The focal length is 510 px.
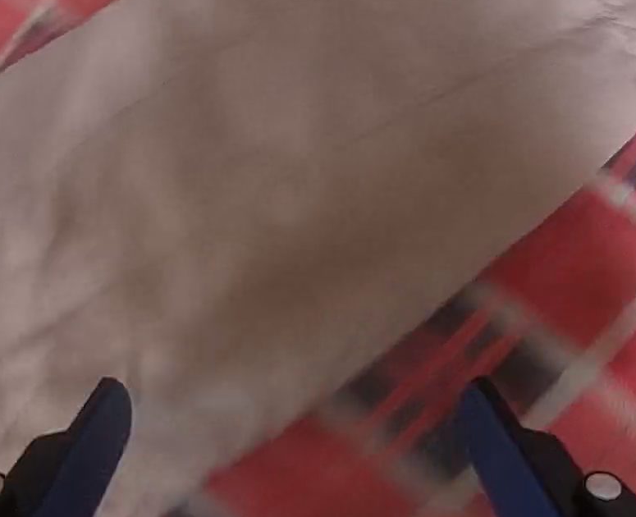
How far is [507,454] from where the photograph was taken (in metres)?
0.085

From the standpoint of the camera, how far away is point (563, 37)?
0.430 ft

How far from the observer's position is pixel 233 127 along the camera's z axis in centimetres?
14.2

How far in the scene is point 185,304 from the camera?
0.441 ft

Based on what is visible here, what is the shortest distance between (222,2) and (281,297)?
0.337 feet

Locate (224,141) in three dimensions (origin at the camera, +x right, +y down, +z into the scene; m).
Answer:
(-0.027, -0.034, 0.141)

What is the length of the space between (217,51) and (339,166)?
59 mm

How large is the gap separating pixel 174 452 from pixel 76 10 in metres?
0.177

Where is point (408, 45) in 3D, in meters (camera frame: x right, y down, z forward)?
(0.027, -0.062, 0.138)

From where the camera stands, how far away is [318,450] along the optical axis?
4.67 inches

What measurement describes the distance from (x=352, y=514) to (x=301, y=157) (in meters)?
0.094

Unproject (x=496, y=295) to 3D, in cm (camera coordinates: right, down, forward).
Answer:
(4.3, 0.9, 11.7)

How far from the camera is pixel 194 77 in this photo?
5.88 inches

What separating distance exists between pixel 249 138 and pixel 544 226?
0.275 feet

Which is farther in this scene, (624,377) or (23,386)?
(23,386)

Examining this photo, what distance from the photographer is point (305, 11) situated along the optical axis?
0.147 m

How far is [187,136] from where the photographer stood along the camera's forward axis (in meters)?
0.144

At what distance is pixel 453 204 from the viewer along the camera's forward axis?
5.00 inches

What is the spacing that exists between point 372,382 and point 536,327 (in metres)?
0.042
